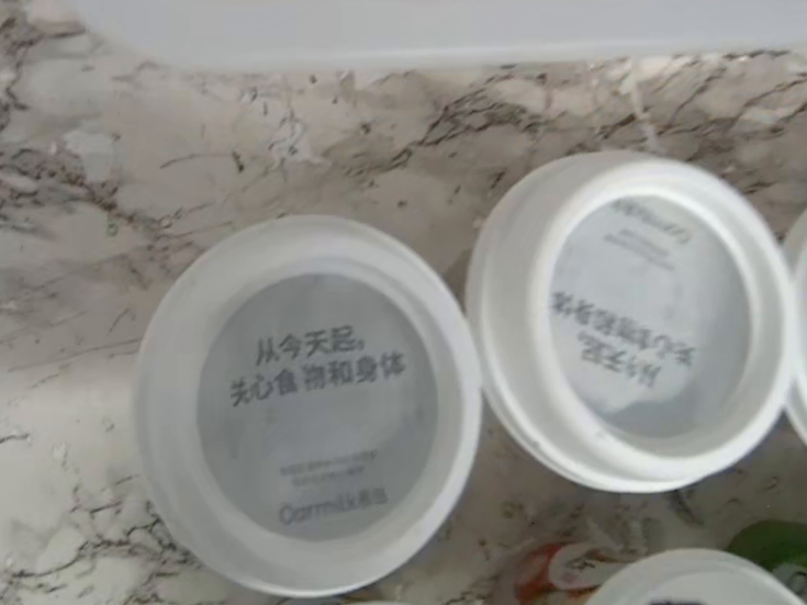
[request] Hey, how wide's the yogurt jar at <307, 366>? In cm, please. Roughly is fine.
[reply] 7 centimetres or so.
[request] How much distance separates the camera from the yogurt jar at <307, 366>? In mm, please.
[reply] Around 157 millimetres.
